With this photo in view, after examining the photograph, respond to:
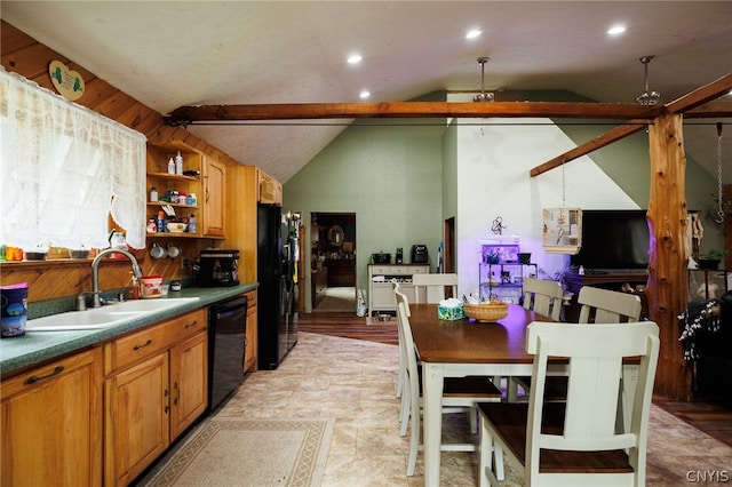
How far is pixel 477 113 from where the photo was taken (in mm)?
3441

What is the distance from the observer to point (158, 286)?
111 inches

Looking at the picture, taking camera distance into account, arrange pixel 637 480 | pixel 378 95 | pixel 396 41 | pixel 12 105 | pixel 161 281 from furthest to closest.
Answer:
pixel 378 95, pixel 396 41, pixel 161 281, pixel 12 105, pixel 637 480

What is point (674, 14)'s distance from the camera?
11.2 feet

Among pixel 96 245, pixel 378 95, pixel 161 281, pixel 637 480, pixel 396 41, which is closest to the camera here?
pixel 637 480

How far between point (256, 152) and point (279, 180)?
1.82 meters

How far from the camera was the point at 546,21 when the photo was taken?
3.54 metres

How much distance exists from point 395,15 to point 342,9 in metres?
0.48

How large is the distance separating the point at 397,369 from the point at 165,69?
3.35 metres

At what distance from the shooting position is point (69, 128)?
214cm

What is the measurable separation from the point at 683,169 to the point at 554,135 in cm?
264

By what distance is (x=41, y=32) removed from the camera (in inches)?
80.4

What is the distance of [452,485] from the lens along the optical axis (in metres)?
1.98

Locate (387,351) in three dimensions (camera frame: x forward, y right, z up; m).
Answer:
(4.54, 0.26, -1.32)

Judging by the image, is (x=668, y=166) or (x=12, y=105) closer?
(x=12, y=105)

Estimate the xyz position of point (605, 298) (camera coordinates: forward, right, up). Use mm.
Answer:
(2211, 1421, -329)

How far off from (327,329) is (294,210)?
262 centimetres

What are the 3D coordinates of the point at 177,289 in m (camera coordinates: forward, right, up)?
(3.21, -1.62, -0.40)

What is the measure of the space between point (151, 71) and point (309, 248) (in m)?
5.05

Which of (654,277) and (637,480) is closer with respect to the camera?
(637,480)

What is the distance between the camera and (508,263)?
18.0 feet

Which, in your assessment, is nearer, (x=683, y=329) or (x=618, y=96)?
(x=683, y=329)

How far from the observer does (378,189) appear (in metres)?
7.35
